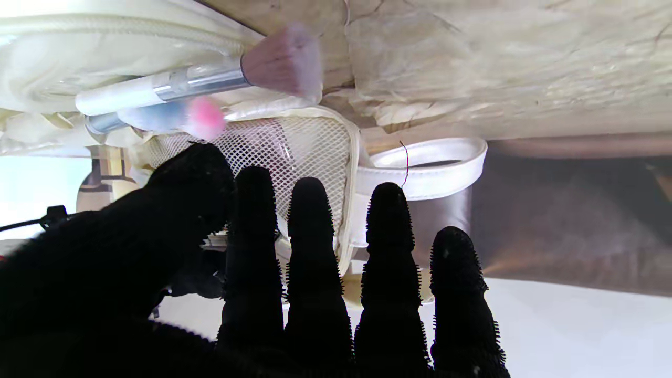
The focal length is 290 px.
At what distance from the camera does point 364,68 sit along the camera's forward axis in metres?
0.147

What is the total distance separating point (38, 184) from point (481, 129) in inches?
47.76

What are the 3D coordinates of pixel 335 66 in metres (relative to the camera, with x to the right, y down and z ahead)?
(0.003, -0.066, 0.143)

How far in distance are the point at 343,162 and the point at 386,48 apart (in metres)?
0.077

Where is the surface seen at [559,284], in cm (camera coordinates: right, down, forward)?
(33.6, 12.5, 41.2)

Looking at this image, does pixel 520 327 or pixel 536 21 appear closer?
pixel 536 21

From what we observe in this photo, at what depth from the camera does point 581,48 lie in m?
0.125

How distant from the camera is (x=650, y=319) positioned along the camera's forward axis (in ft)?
1.194

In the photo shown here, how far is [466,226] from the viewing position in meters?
0.476

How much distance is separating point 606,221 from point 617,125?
0.140 m

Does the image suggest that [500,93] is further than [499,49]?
Yes

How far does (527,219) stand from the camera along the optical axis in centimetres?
43.8

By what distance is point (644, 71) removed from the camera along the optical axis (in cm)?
15.5

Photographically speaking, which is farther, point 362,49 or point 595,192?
point 595,192

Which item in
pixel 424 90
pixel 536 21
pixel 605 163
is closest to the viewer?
pixel 536 21

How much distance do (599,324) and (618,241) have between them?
4.57 inches

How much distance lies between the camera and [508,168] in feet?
1.500

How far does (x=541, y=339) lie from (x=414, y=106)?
41.8 cm

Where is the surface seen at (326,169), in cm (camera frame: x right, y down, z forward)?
(-0.1, -1.9, 19.3)

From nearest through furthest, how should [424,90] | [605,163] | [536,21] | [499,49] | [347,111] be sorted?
1. [536,21]
2. [499,49]
3. [424,90]
4. [347,111]
5. [605,163]

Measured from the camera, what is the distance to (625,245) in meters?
0.383

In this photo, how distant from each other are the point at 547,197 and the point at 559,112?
222 mm

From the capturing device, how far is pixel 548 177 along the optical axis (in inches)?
16.95
